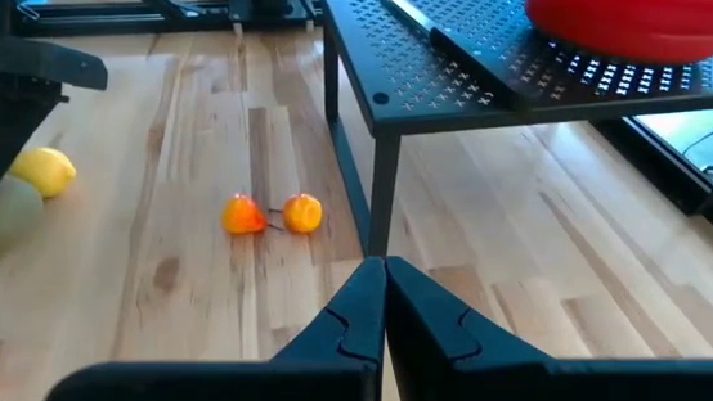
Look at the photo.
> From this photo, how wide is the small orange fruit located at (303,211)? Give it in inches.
Approx. 1.2 inches
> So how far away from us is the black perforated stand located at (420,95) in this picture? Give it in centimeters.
Approx. 25.3 centimeters
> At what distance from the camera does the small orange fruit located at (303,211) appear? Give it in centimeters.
Approx. 33.5 centimeters
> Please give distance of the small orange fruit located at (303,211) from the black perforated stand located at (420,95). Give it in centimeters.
Approx. 13.5 centimeters
